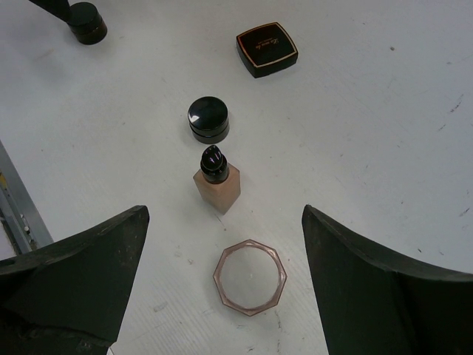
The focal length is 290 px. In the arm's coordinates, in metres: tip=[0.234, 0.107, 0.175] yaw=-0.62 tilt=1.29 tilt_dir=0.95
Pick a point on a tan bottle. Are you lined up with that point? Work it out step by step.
Tan bottle: at (217, 177)
Going straight down, the gripper lands at: (231, 254)
Gap right in the picture ≈ -0.011 m
Gap up in the picture ≈ 0.056 m
Picture right, in the arm's axes = (cos(yaw), sin(yaw)) = (cos(-0.62), sin(-0.62)) = (0.814, -0.581)
Picture up, in the arm's axes = (-sin(yaw), cos(yaw)) = (0.581, 0.814)
Move = gap right · picture right + gap up · picture up = -0.011 · (0.814, -0.581) + 0.056 · (0.581, 0.814) = (0.024, 0.052) m
Goal = tip + move = (0.234, 0.107) + (0.024, 0.052) = (0.258, 0.159) m
Length of the move = √(0.024² + 0.052²) = 0.057 m
Lined up (within 0.02 m)? 0.057 ≥ 0.02, so no
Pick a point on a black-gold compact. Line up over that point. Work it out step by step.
Black-gold compact: at (267, 48)
Going straight down, the gripper lands at: (231, 254)
Gap right in the picture ≈ 0.041 m
Gap up in the picture ≈ 0.259 m
Picture right, in the arm's axes = (cos(yaw), sin(yaw)) = (cos(-0.62), sin(-0.62)) = (0.814, -0.581)
Picture up, in the arm's axes = (-sin(yaw), cos(yaw)) = (0.581, 0.814)
Move = gap right · picture right + gap up · picture up = 0.041 · (0.814, -0.581) + 0.259 · (0.581, 0.814) = (0.184, 0.187) m
Goal = tip + move = (0.234, 0.107) + (0.184, 0.187) = (0.418, 0.294) m
Length of the move = √(0.184² + 0.187²) = 0.262 m
Lined up before moving (within 0.02 m)? 0.262 ≥ 0.02, so no
